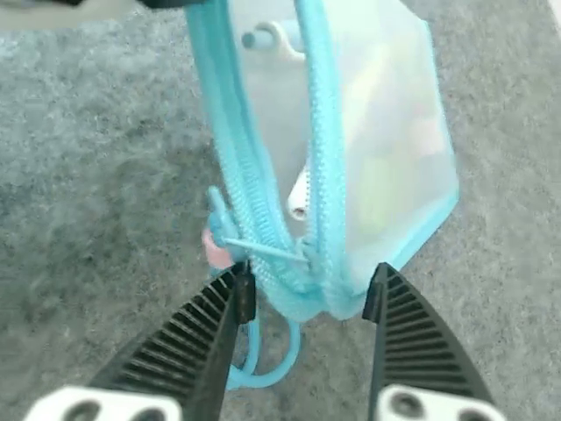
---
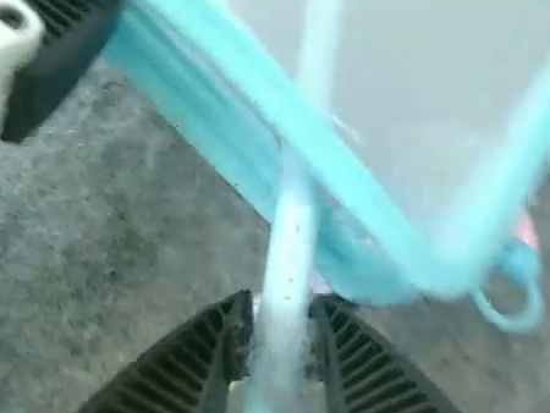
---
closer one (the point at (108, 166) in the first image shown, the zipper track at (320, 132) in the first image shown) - the zipper track at (320, 132) in the first image shown
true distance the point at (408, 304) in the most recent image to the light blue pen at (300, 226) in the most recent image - 0.105m
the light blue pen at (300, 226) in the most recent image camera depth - 0.141m
